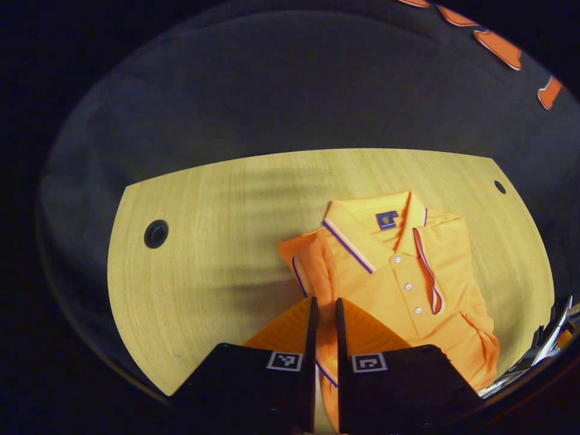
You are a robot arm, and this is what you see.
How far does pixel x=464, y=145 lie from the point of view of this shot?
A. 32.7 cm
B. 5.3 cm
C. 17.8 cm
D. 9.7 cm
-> A. 32.7 cm
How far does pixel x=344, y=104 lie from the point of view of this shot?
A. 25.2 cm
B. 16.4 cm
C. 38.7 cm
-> A. 25.2 cm
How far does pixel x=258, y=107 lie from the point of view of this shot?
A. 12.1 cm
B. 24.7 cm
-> B. 24.7 cm
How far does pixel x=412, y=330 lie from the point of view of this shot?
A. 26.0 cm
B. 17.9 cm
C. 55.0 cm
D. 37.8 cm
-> B. 17.9 cm
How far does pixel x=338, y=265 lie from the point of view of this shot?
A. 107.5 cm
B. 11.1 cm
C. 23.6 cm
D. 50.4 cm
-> C. 23.6 cm
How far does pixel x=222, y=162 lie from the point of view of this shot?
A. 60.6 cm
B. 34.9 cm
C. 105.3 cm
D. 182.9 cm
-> B. 34.9 cm
